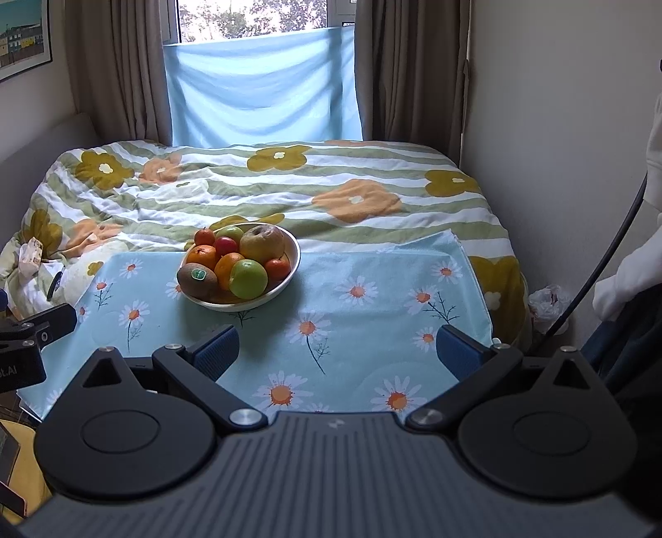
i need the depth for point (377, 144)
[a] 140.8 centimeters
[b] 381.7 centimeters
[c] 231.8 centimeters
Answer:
[a] 140.8 centimeters
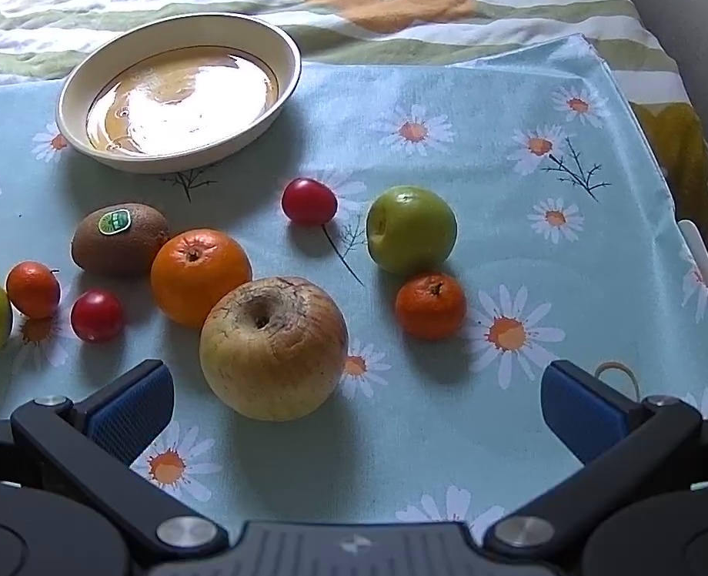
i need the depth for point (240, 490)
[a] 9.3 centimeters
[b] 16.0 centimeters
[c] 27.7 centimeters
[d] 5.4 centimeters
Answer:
[c] 27.7 centimeters
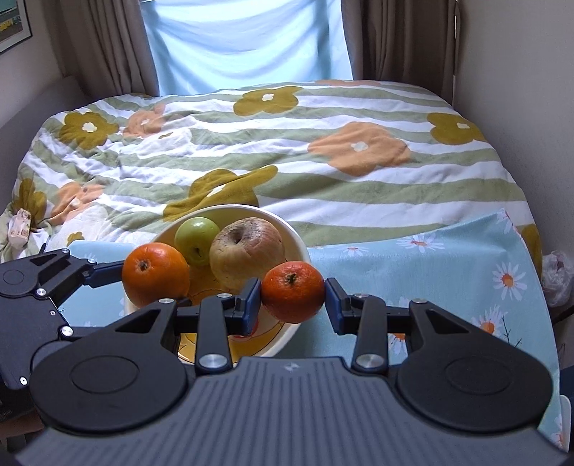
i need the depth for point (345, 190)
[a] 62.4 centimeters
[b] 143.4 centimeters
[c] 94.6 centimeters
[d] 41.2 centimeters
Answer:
[a] 62.4 centimeters
